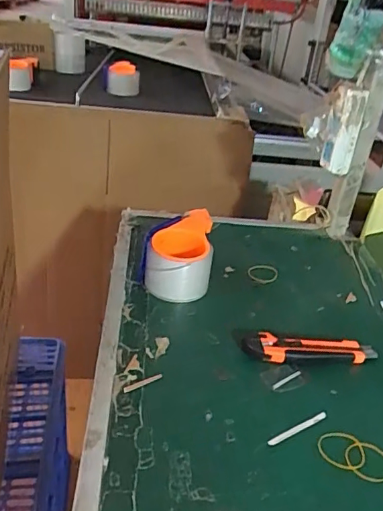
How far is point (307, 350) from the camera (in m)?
0.568
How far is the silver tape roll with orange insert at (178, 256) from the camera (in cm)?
69.6
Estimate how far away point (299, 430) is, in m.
0.484
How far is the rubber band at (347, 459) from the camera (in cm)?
47.0
